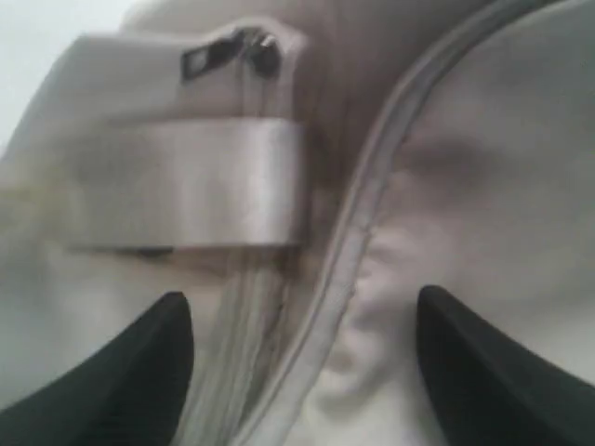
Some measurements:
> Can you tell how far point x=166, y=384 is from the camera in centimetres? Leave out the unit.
7.9
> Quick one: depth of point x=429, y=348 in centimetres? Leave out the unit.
8.9
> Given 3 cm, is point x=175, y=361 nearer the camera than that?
nope
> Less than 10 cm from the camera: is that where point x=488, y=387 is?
yep
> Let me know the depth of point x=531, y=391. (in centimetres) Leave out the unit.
6.9
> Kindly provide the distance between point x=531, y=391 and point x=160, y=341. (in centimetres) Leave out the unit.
6.7
